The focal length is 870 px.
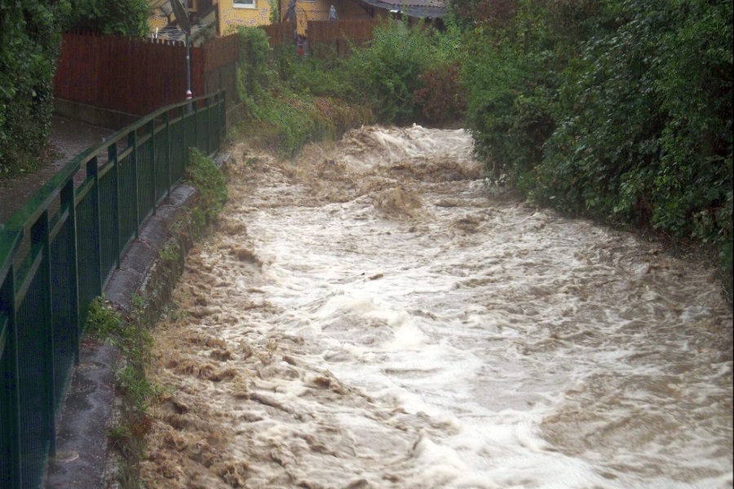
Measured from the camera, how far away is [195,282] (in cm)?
984

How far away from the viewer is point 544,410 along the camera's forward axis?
6730mm

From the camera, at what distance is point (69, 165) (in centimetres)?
552

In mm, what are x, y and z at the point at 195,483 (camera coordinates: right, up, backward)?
(-1009, -1407, -5133)

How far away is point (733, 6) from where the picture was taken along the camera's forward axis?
617cm

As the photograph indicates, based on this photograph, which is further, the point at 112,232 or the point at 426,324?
the point at 426,324

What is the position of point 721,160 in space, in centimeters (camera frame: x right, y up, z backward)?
(329, 78, -812)

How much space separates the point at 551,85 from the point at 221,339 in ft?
25.4

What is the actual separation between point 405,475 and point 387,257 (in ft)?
21.8

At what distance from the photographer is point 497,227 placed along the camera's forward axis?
44.0 ft

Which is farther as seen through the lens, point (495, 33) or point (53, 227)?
point (495, 33)

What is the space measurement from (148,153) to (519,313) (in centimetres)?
433

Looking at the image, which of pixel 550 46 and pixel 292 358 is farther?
pixel 550 46

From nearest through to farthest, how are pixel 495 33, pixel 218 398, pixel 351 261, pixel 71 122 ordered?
pixel 218 398 → pixel 351 261 → pixel 495 33 → pixel 71 122

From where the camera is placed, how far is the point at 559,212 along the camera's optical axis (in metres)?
12.9

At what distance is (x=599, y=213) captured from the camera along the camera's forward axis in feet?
38.1

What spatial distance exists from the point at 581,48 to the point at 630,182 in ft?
11.3

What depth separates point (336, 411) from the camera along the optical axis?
266 inches

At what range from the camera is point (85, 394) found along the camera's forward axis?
5078 millimetres

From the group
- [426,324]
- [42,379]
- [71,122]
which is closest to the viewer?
[42,379]

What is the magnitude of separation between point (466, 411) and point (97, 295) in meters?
2.97

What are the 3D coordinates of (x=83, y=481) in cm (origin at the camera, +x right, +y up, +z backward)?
(-134, -112, -411)

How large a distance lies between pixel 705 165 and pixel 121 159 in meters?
5.30
